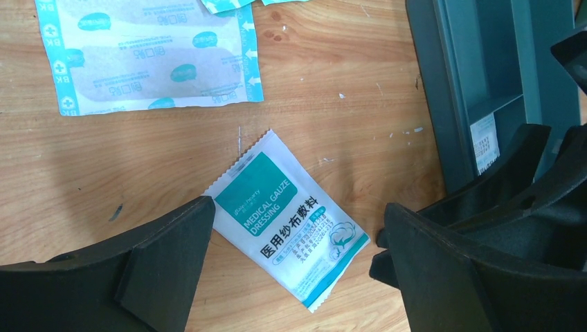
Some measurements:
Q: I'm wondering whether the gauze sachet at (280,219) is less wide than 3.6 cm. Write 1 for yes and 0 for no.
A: 0
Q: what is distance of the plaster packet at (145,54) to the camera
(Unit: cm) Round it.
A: 13 cm
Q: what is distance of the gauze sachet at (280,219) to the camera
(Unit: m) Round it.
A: 0.17 m
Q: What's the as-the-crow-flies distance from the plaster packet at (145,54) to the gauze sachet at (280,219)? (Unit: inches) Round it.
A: 4 in
